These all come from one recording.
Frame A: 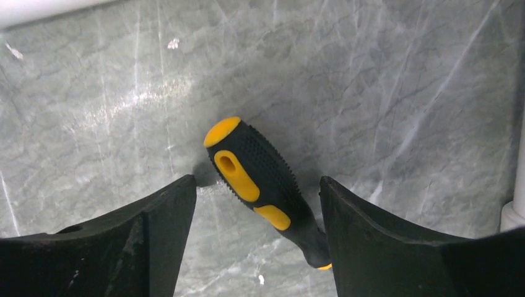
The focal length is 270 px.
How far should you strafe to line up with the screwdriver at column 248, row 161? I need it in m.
left by 0.003 metres
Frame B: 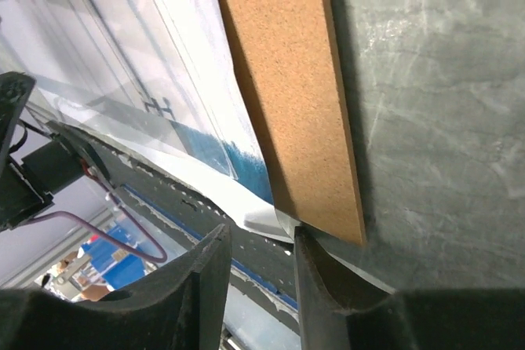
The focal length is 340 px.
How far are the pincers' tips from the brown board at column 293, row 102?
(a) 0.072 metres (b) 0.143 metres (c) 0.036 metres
(a) 0.072 metres
